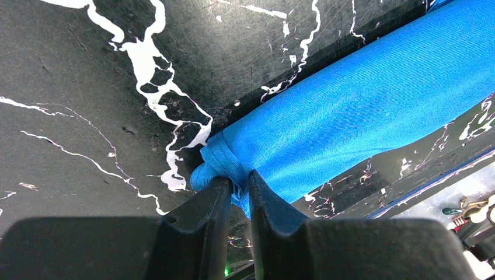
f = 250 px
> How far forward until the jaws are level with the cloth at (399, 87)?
12mm
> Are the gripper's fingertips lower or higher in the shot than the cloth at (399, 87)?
lower
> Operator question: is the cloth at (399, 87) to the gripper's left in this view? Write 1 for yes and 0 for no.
0
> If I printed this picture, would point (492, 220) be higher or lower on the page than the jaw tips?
lower
